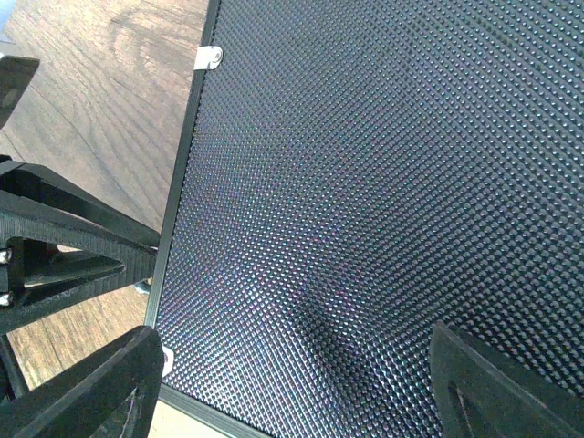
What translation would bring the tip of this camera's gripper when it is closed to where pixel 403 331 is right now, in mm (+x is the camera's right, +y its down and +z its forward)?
(33, -1, 12)

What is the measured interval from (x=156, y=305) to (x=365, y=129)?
11.0cm

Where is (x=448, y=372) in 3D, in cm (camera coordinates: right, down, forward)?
(3.8, 3.7, 8.5)

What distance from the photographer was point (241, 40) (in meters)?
0.155

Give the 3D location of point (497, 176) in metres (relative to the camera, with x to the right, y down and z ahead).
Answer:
(0.060, -0.012, 0.102)

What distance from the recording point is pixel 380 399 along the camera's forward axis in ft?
0.347

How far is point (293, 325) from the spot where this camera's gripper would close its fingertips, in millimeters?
27

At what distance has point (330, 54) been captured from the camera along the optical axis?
13.3 centimetres

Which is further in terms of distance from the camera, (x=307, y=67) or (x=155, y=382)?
(x=307, y=67)

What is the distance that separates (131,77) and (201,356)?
24.7 centimetres

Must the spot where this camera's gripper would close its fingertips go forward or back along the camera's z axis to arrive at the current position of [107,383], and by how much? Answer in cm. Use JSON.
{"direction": "back", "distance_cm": 2.7}

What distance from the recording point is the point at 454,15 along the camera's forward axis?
115mm

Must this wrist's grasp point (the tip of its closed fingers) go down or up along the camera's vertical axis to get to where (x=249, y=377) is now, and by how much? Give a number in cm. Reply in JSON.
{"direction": "down", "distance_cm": 2.2}

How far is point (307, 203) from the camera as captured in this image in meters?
0.128

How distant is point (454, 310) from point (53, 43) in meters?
0.443

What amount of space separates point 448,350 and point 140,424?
0.075m

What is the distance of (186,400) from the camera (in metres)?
0.135

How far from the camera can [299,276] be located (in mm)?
124

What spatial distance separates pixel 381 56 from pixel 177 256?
0.111 m

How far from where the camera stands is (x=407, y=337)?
106mm

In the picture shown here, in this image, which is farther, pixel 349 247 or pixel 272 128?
pixel 272 128

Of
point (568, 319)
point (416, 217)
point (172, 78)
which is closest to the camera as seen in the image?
point (568, 319)

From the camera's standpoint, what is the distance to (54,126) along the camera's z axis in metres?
0.336

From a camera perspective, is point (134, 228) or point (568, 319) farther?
point (134, 228)

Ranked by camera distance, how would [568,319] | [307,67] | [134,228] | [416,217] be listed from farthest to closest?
[134,228] → [307,67] → [416,217] → [568,319]

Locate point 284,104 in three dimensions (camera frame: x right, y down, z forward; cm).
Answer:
(-0.2, -4.5, 13.9)

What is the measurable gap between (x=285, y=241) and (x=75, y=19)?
36.8cm
